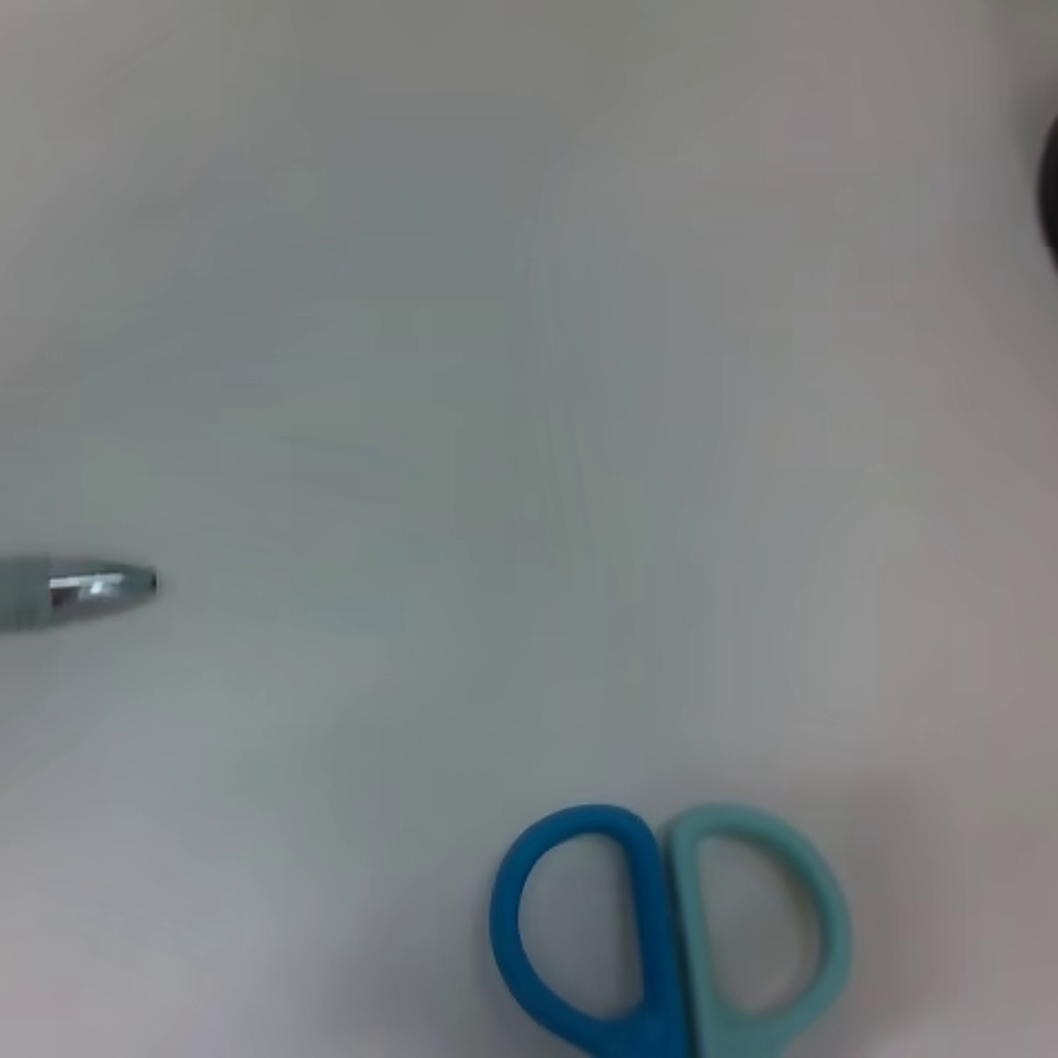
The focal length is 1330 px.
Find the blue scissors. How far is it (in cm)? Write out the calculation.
Location: (682, 997)
Opposite edges: (490, 931), (849, 931)
Size in the image = 849 − 490 = 359 px
Real size ≈ 5.4 cm
Distance from the camera = focal length × real size / size in the image = 1330 × 5.4 / 359 = 20.0 cm
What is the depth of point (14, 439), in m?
0.23
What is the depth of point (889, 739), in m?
0.21
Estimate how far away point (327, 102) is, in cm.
25.3
